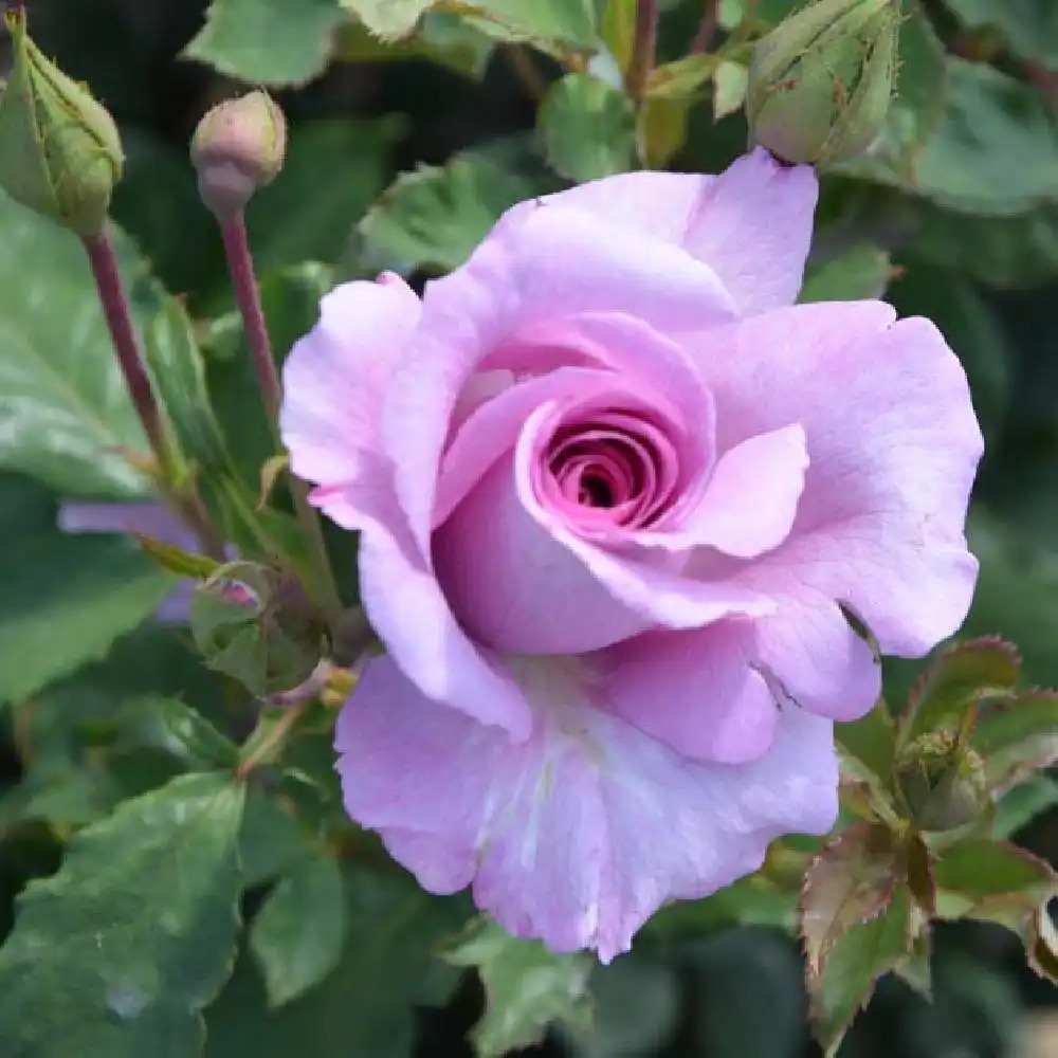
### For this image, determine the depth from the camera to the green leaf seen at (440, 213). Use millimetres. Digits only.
353

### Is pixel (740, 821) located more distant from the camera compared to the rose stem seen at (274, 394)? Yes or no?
no

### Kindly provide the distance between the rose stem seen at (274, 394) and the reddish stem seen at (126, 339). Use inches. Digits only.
0.8

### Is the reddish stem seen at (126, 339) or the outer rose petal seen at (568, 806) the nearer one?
outer rose petal

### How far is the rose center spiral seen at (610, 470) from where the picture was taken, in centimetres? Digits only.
27.2

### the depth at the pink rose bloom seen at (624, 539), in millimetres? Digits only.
259

